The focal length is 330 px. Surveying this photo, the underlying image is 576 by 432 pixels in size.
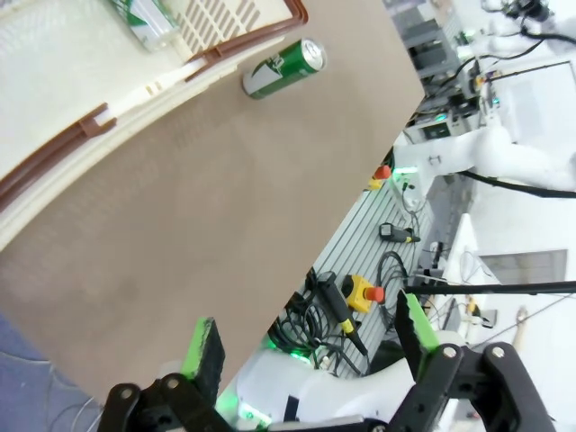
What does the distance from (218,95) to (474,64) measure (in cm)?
252.4

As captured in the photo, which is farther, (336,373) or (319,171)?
(336,373)

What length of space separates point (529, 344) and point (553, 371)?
0.26 m

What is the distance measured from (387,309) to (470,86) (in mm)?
2064

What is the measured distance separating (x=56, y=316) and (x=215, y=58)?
0.31m

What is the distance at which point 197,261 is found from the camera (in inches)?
16.41

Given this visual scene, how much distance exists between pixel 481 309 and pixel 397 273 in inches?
28.58

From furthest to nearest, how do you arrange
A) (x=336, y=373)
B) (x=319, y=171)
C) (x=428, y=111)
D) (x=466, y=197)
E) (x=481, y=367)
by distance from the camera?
1. (x=466, y=197)
2. (x=428, y=111)
3. (x=336, y=373)
4. (x=319, y=171)
5. (x=481, y=367)

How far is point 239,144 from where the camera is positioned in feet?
1.55

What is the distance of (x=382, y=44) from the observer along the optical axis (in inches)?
32.54

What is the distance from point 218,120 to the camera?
448mm

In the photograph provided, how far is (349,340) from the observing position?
82.3 centimetres

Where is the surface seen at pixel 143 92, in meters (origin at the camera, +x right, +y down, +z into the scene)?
(-0.093, -0.083, 0.183)

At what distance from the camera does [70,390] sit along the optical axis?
1.242 feet

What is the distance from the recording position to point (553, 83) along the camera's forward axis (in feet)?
6.29

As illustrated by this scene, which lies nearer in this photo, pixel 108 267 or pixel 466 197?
pixel 108 267

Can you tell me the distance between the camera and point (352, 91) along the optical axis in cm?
68.8

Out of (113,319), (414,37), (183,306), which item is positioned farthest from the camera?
(414,37)

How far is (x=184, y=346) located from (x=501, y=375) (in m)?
0.39

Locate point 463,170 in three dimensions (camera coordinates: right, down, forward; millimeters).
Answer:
(542, -160, 910)

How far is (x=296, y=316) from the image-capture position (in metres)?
0.68

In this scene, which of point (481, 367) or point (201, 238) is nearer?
point (481, 367)

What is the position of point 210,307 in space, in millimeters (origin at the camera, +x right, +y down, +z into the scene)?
(-107, 116, 425)
